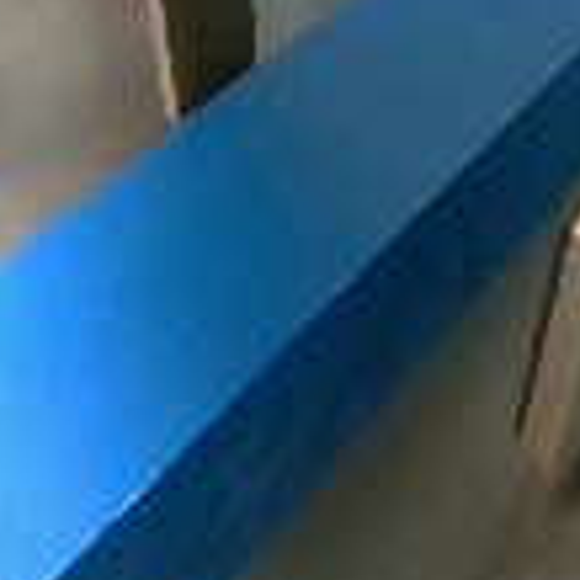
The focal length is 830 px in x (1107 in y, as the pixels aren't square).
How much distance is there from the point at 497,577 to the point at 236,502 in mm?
42

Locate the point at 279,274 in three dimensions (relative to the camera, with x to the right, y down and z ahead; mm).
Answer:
(-1, -2, 124)

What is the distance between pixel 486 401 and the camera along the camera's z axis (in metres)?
0.160

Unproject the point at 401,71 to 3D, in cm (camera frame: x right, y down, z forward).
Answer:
(2.0, -2.9, 15.1)

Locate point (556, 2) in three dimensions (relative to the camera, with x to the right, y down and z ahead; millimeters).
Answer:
(52, -42, 165)

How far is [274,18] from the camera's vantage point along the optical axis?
220 mm

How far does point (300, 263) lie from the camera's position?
126 millimetres

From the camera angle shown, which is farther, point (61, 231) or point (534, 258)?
point (534, 258)

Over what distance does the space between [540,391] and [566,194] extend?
71mm

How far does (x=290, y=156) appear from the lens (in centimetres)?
13.8

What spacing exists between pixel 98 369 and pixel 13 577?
0.025 m

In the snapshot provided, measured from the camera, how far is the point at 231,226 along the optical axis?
0.423 feet

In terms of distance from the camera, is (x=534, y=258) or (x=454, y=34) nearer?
(x=454, y=34)

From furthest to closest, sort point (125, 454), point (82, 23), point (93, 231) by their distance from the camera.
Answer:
point (82, 23), point (93, 231), point (125, 454)

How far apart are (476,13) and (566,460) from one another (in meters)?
0.067

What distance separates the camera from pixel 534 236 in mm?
185

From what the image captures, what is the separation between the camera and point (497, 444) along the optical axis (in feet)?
0.509

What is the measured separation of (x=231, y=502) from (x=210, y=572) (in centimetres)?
1.2

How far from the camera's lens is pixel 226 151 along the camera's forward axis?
138mm

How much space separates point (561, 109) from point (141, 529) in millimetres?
104

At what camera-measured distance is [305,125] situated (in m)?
0.142

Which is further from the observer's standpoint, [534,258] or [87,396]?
[534,258]

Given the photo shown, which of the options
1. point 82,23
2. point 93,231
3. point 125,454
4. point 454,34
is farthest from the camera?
point 82,23
